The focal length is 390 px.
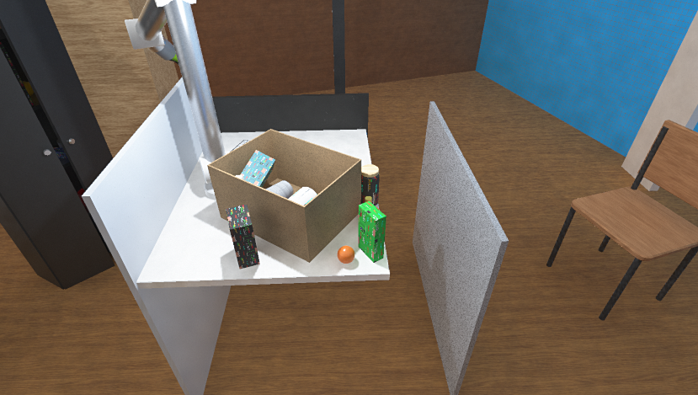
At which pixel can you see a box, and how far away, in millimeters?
(371, 231), 1147 millimeters

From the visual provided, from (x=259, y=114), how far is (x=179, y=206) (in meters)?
0.628

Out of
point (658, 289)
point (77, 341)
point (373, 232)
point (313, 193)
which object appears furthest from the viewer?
point (658, 289)

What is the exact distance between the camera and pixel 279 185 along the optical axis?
4.381 ft

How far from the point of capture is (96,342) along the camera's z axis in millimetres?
1880

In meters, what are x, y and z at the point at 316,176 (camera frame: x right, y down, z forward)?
(-0.122, -0.077, 1.442)

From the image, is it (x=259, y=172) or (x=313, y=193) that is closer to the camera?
(x=313, y=193)

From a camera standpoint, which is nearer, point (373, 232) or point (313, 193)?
point (373, 232)

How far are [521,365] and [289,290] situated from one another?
1.194 metres

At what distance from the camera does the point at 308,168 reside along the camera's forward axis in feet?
4.737

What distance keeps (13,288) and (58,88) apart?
1184 mm

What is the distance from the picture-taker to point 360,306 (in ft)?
6.704

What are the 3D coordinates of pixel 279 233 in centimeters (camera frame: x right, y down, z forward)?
(-22.0, 11.4, 122.4)

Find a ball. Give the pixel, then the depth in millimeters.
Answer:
[346,254], 1173 millimeters

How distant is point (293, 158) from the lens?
1.463m

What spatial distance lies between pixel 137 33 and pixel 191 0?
1.309ft

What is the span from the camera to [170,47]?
154.8cm

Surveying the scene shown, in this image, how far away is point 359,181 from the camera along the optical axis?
131.7 centimetres

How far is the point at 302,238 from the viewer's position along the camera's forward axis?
3.820 feet

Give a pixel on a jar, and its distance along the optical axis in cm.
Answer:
(370, 183), 135.7 cm
